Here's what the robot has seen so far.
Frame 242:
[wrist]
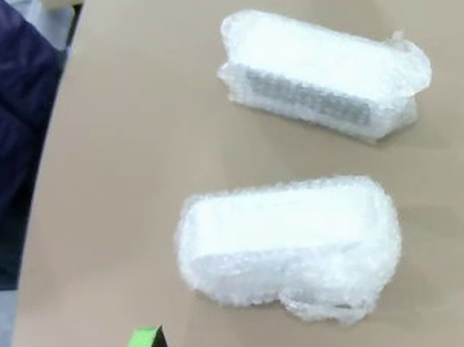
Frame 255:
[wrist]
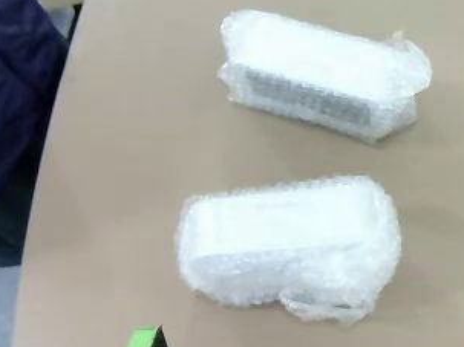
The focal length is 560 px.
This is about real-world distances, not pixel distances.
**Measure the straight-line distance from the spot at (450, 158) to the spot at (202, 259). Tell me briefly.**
23.0 cm

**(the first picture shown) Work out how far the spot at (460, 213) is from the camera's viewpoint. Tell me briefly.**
That's 42.8 cm.

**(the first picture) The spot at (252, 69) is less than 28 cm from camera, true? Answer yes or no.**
No

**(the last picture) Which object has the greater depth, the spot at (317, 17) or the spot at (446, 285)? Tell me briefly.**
The spot at (317, 17).

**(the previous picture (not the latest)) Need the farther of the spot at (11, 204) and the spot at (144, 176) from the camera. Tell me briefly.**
I'd go with the spot at (11, 204).

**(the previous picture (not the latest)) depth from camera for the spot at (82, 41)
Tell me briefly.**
58.7 cm from the camera.

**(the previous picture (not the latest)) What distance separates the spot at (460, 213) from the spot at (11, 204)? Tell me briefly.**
Around 57.9 cm.

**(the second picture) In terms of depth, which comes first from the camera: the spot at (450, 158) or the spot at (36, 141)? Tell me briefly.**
The spot at (450, 158) sits closer.

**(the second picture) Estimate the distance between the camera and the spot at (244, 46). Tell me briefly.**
44.2 cm, roughly.

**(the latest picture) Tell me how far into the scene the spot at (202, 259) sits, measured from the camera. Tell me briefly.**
The camera is 37.4 cm from the spot at (202, 259).

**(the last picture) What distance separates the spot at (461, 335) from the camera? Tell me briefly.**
39.1 cm or so.

